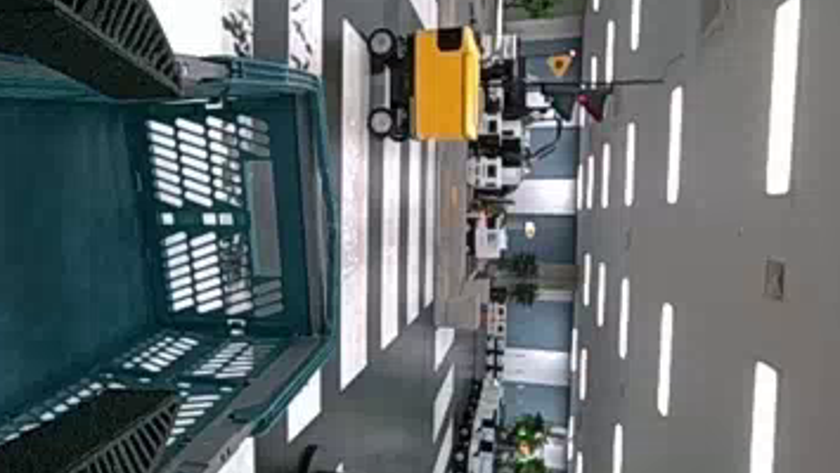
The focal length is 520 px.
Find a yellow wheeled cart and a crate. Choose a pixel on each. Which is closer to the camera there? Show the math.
Yellow wheeled cart: at (431, 60), depth ≈ 338.1 cm
Crate: at (143, 266), depth ≈ 40.4 cm
Comparison: 40.4 < 338.1
Answer: crate
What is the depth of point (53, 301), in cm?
32.6
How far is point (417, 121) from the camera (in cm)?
355.0
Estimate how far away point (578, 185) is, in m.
13.45
